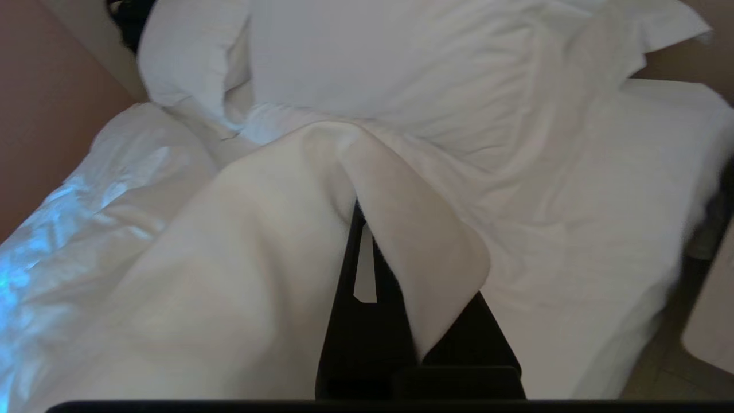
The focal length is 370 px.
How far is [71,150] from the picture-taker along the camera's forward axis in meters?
1.89

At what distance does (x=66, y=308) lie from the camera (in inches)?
24.16

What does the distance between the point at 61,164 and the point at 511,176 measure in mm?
2231

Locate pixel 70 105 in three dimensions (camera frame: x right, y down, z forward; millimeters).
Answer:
(-1482, -513, 1840)

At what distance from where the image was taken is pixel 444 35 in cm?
49.7

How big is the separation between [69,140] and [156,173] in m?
1.41

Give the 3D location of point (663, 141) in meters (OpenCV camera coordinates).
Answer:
(0.374, -0.085, 0.467)

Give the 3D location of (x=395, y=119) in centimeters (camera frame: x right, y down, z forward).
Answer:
(4.2, -13.7, 57.4)

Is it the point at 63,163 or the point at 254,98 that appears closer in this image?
the point at 254,98

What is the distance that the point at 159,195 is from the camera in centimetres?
81.0

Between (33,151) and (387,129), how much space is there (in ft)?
6.66

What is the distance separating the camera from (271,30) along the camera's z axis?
766 millimetres

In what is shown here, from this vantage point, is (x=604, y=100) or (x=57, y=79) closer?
(x=604, y=100)

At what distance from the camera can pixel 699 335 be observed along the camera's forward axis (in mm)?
417

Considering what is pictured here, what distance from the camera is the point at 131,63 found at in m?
1.90

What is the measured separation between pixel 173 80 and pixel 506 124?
3.113ft

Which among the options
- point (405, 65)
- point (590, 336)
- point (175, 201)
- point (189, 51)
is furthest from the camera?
point (189, 51)

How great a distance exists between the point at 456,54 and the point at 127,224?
68.1 centimetres

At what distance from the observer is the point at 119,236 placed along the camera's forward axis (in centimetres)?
68.1

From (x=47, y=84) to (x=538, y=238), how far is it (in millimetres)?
2251

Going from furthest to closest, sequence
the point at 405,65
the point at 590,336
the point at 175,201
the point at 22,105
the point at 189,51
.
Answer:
1. the point at 22,105
2. the point at 189,51
3. the point at 175,201
4. the point at 405,65
5. the point at 590,336

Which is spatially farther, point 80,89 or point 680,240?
point 80,89

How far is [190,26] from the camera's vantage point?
1048 mm
